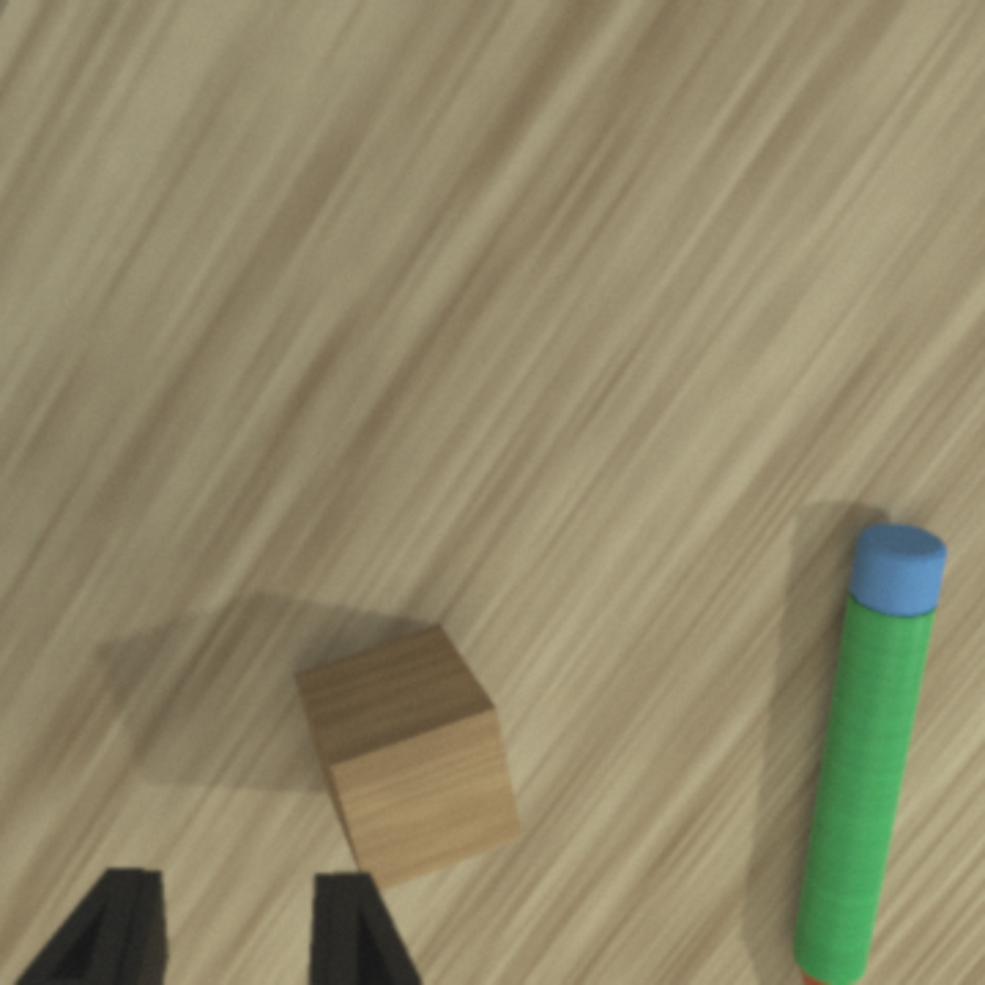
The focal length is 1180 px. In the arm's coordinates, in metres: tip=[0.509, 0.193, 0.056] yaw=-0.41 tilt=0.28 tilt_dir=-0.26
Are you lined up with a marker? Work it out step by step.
Marker: pixel (865, 748)
Going straight down, the gripper lands at: (175, 649)
Gap right in the image ≈ 0.144 m
Gap up in the image ≈ -0.036 m
Image right, in the arm's axes = (cos(yaw), sin(yaw)) = (cos(-0.41), sin(-0.41)) = (0.917, -0.399)
Image up, in the arm's axes = (-sin(yaw), cos(yaw)) = (0.399, 0.917)
Move = gap right * image right + gap up * image up = 0.144 * (0.917, -0.399) + (-0.036) * (0.399, 0.917) = (0.118, -0.090) m
Target = tip + move = (0.509, 0.193) + (0.118, -0.090) = (0.627, 0.103) m
Distance to move = sqrt(0.118^2 + (-0.090)^2) = 0.148 m
Lined up (within 0.02 m)? 0.148 >= 0.02, so no
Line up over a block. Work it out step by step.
Block: pixel (411, 756)
Going straight down, the gripper lands at: (175, 649)
Gap right in the image ≈ 0.037 m
Gap up in the image ≈ -0.009 m
Image right, in the arm's axes = (cos(yaw), sin(yaw)) = (cos(-0.41), sin(-0.41)) = (0.917, -0.399)
Image up, in the arm's axes = (-sin(yaw), cos(yaw)) = (0.399, 0.917)
Move = gap right * image right + gap up * image up = 0.037 * (0.917, -0.399) + (-0.009) * (0.399, 0.917) = (0.030, -0.023) m
Target = tip + move = (0.509, 0.193) + (0.030, -0.023) = (0.539, 0.170) m
Distance to move = sqrt(0.030^2 + (-0.023)^2) = 0.038 m
Already lined up (within 0.02 m)? 0.038 >= 0.02, so no
